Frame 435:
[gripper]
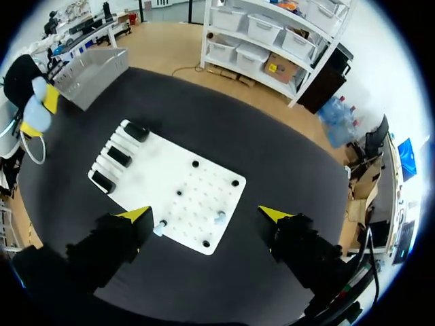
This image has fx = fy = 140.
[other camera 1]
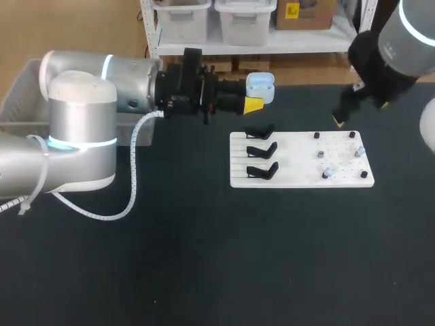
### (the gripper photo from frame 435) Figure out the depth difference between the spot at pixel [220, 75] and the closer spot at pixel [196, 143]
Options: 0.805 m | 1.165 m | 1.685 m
1.165 m

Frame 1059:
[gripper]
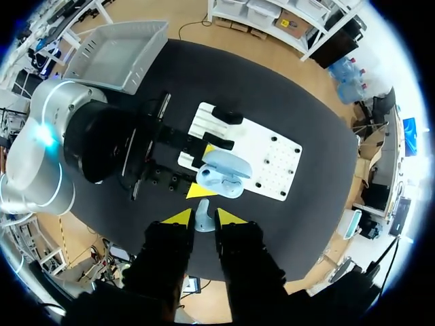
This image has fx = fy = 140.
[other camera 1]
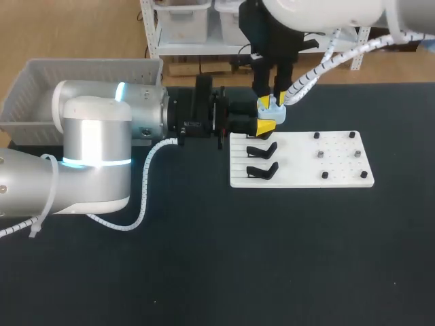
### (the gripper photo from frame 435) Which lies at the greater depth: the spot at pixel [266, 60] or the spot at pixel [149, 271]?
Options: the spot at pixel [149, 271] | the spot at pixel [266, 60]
the spot at pixel [266, 60]

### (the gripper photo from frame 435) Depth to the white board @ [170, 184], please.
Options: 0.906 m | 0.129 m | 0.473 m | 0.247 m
0.247 m

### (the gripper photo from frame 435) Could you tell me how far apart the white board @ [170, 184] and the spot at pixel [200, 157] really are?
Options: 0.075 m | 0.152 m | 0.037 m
0.075 m

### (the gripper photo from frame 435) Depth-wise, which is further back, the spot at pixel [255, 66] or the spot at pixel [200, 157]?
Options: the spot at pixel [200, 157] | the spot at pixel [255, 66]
the spot at pixel [255, 66]

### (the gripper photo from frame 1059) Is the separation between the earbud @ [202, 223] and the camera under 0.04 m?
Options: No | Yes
No

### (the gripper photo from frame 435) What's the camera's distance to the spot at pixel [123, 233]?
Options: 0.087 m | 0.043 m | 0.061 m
0.061 m

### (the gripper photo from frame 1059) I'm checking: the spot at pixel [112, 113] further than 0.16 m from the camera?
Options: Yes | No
No

